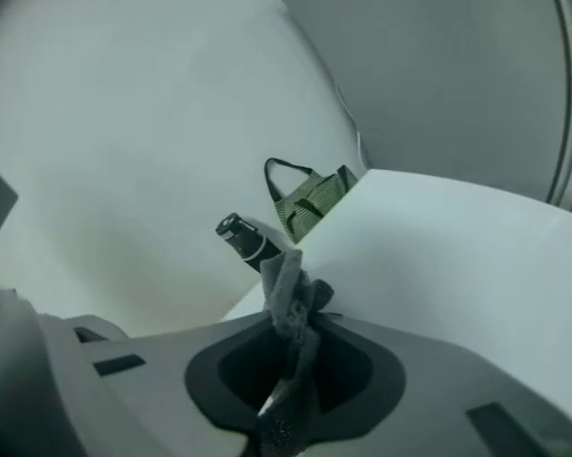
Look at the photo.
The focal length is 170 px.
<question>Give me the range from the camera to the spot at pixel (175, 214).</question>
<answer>41.8 centimeters</answer>
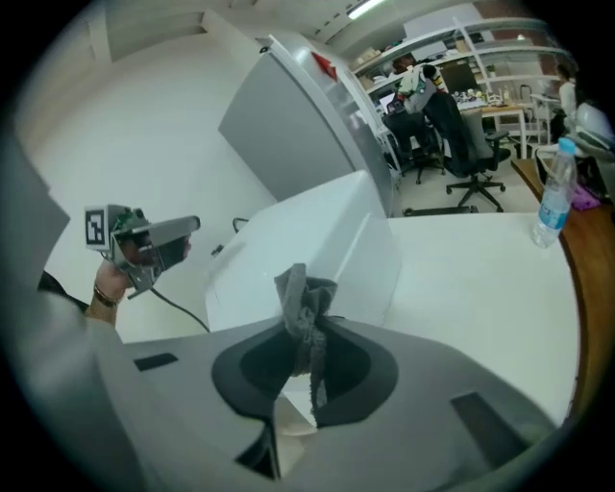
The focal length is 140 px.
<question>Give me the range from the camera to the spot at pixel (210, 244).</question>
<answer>70.1 centimeters</answer>
